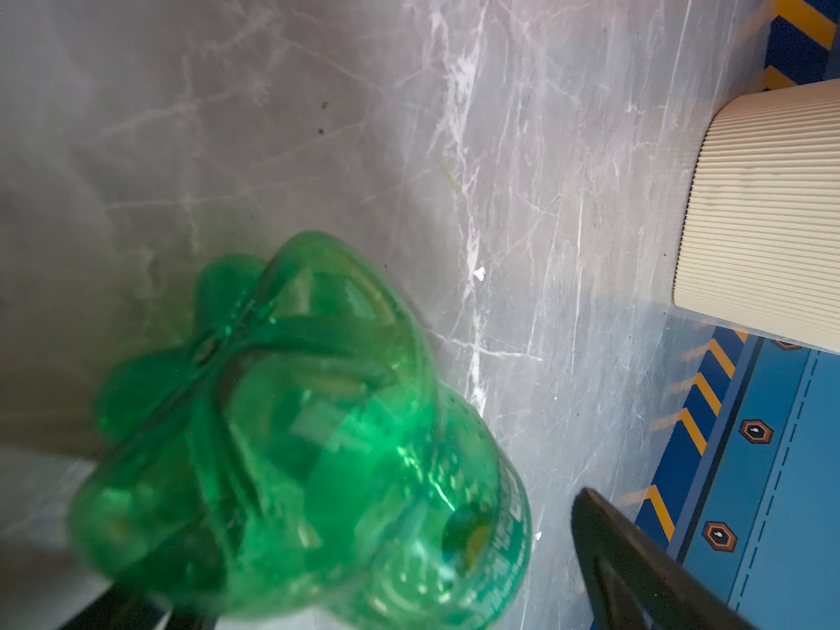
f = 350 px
**fingertips to the cream bin at [799, 219], forward component along the gripper's axis only?
(A) 227mm
(B) 106mm**
A

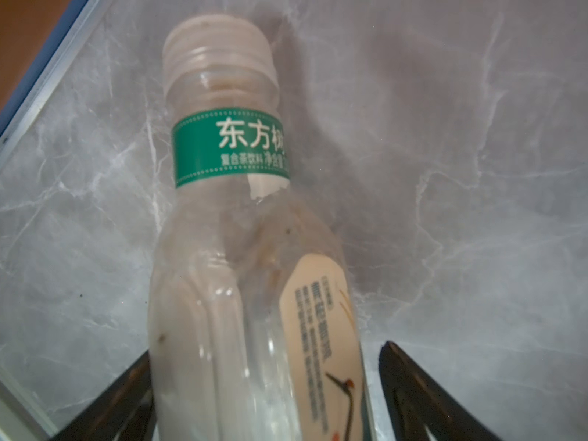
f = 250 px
**fingertips to the aluminium edge strip at [25, 107], forward component along the gripper's axis only?
(A) 19mm
(B) 9mm
(C) 39mm
(D) 81mm**
D

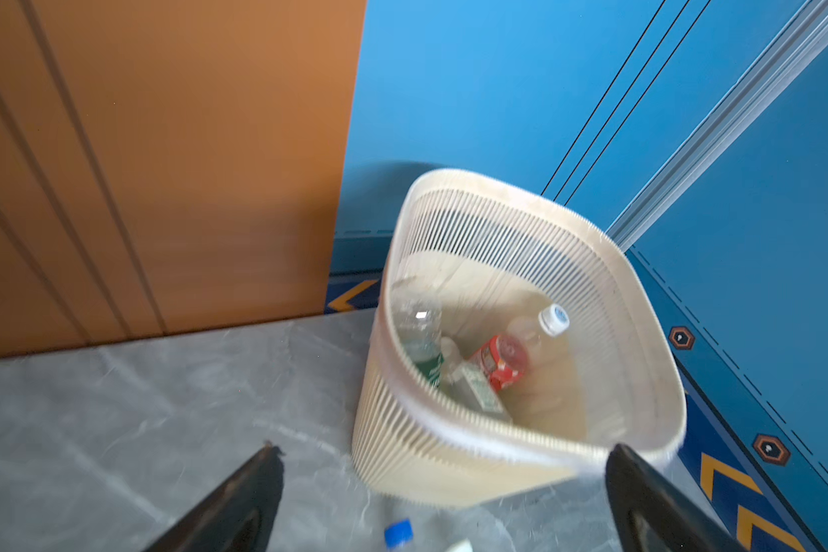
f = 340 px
**fingertips to the red-labelled bottle at [501, 360], forward component along the gripper's axis only?
(A) 767mm
(B) 370mm
(C) 533mm
(D) 257mm**
D

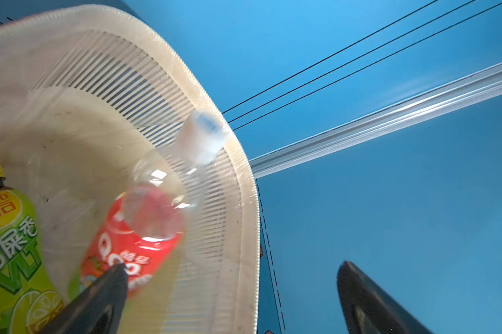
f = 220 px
**fingertips to the lime-label bottle at [0, 245], forward component along the gripper's axis only?
(A) 55mm
(B) 113mm**
B

